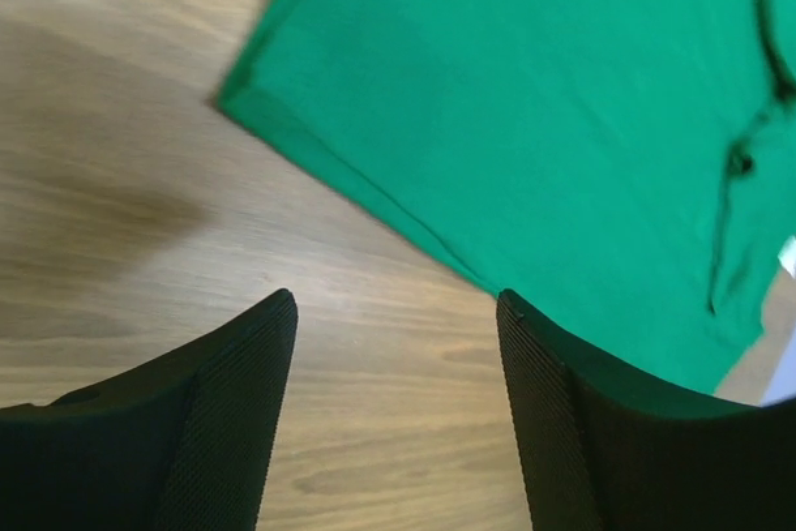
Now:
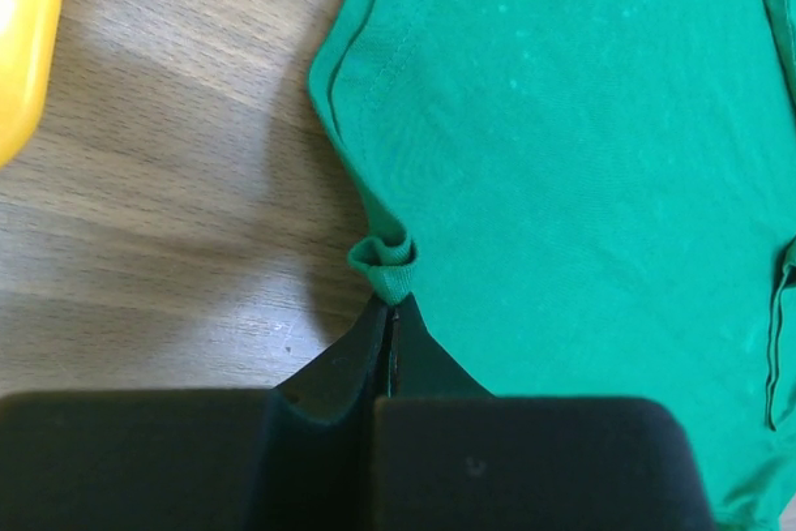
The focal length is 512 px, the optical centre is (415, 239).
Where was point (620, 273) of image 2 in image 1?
[604, 137]
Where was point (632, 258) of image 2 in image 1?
[614, 125]
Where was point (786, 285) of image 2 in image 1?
[735, 176]
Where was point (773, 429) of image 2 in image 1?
[712, 314]
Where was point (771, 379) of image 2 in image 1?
[714, 265]
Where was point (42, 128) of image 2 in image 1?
out of view
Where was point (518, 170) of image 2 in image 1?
[528, 16]
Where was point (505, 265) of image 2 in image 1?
[511, 109]
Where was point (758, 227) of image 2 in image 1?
[717, 118]
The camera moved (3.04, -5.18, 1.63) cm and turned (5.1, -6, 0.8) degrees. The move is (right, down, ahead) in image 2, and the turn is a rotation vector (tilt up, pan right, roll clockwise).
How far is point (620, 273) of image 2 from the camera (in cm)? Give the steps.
Match in image 1: (604, 137)
Lens distortion: small
With the camera's turn undone = (604, 137) rotated by (-5.1, 6, -0.8) degrees = (663, 177)
Parallax in y = 177 - 273 = -96 px
Pixels from centre = 177 - 239 = -62 px
Depth = (focal length * move down - pixels from centre * move ahead) / parallax = (512 * (-5.18) - (-62) * 1.63) / (-96) = (-2652.16 - (-101.06)) / (-96) = -2551.1 / (-96) = 26.6 cm
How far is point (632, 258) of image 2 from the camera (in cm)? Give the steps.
Match in image 1: (614, 125)
Lens distortion: small
With the camera's turn undone = (614, 125) rotated by (-5.1, 6, -0.8) degrees = (673, 165)
Parallax in y = 165 - 258 = -93 px
Pixels from centre = 165 - 239 = -74 px
Depth = (focal length * move down - pixels from centre * move ahead) / parallax = (512 * (-5.18) - (-74) * 1.63) / (-93) = (-2652.16 - (-120.62)) / (-93) = -2531.54 / (-93) = 27.2 cm
